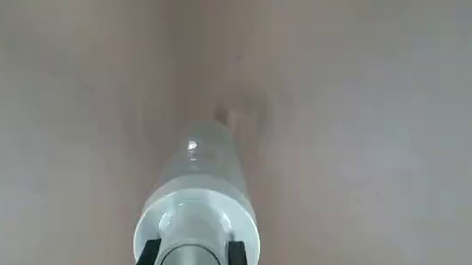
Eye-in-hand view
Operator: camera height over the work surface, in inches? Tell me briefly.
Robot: The camera is at 17.0 inches.
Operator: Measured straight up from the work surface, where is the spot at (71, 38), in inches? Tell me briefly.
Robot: Its height is 0.0 inches.
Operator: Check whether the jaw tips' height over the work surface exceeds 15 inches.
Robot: No
